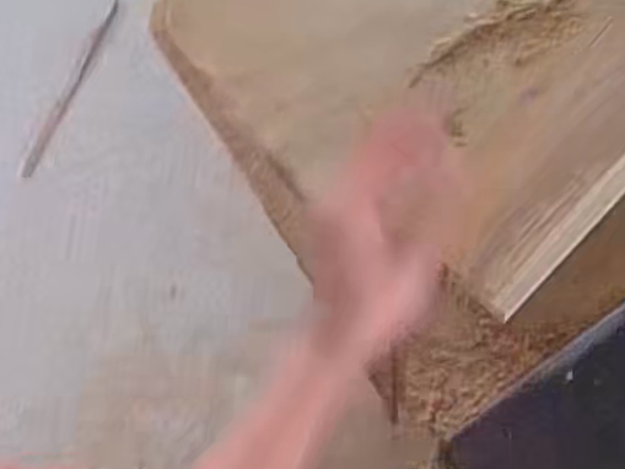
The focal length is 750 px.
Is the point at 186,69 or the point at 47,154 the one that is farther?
the point at 47,154

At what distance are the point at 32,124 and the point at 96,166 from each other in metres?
0.186

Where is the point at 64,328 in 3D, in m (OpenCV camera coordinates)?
(-0.510, 0.197, 1.728)

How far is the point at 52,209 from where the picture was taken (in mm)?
1794

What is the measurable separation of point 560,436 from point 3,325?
1.435 metres

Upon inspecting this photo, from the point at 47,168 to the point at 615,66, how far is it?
141.0 centimetres

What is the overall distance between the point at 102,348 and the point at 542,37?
4.111 feet

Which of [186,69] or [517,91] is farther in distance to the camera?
[186,69]

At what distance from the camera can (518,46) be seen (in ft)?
2.429

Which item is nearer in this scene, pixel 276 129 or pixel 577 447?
pixel 577 447

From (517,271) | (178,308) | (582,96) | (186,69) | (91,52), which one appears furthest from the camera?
(91,52)

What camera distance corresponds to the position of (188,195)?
173.3 cm

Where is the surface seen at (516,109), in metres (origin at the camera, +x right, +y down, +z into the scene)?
(0.195, -0.120, 0.700)

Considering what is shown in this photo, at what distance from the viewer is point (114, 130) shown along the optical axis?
1.782 m

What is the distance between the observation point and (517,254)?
2.054ft

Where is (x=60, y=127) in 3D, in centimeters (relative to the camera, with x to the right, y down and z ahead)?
(-54.8, -24.2, 181.5)

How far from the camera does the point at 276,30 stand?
793 millimetres

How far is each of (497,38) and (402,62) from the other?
0.103 meters

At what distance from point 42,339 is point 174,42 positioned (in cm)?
109.2

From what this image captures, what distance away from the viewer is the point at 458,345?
624 millimetres

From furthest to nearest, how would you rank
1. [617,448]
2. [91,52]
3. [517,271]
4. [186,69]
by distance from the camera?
[91,52]
[186,69]
[517,271]
[617,448]

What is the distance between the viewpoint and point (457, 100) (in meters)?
0.723

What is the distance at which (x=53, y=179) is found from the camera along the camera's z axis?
5.910 feet
